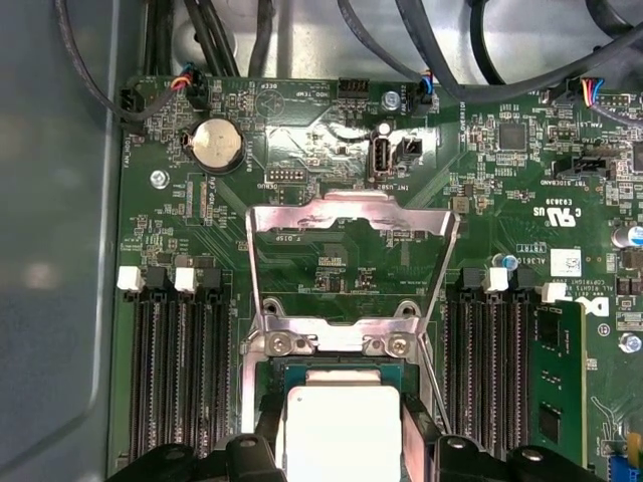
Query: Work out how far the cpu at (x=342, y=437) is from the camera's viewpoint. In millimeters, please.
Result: 144
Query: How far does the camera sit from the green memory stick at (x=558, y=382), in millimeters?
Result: 141
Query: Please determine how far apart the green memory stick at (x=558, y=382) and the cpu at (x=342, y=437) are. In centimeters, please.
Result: 8.0
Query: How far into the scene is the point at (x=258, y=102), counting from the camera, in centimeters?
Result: 16.5
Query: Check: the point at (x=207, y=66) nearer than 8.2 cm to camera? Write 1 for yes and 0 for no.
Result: 0
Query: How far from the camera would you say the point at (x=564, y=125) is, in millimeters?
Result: 168
